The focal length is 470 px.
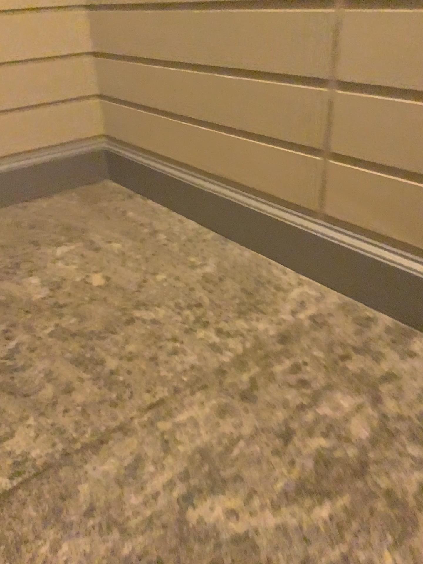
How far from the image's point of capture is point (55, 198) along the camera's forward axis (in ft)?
11.7

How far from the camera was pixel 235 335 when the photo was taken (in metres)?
2.06

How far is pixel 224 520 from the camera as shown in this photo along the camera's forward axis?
52.6 inches

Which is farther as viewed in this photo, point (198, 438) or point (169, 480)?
point (198, 438)

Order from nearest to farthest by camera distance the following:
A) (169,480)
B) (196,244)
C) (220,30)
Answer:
(169,480) < (220,30) < (196,244)

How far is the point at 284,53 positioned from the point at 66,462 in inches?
74.4

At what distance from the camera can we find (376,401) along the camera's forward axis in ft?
5.57

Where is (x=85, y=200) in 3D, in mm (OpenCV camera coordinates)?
(-922, -557, 3486)

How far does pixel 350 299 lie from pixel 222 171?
1.08 m

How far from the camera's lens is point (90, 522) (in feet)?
4.42

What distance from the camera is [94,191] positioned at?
363 centimetres

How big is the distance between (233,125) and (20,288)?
143 centimetres

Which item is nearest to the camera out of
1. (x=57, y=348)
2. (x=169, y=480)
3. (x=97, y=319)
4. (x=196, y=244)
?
(x=169, y=480)

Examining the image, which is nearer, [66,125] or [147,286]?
[147,286]

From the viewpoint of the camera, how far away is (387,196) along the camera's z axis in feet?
6.49

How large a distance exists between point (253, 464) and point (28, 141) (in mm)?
2954

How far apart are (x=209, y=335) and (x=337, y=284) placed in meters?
0.70

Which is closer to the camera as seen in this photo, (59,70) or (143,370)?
(143,370)

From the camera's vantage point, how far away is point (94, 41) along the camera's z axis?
339 centimetres

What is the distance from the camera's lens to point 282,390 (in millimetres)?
1763

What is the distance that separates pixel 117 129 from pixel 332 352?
2.46 metres

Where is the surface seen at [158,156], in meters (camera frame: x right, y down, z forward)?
(-0.36, -0.82, 3.25)

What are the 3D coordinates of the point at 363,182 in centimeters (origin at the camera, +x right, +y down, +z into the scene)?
(66, -40, 205)
